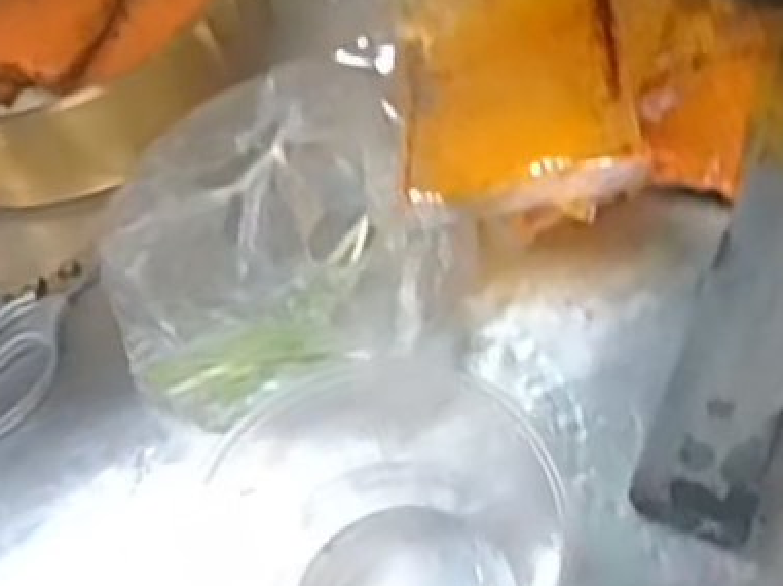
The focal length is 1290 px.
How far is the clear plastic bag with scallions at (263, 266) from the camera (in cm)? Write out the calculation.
Opposite edges: (127, 362), (475, 229)
Actual span ≈ 21.0 cm
Span in pixels = √((475 − 127)² + (362 − 229)²) = 373 px
Distance from the camera = focal length × actual span / span in pixels = 1290 × 21.0 / 373 = 72.6 cm
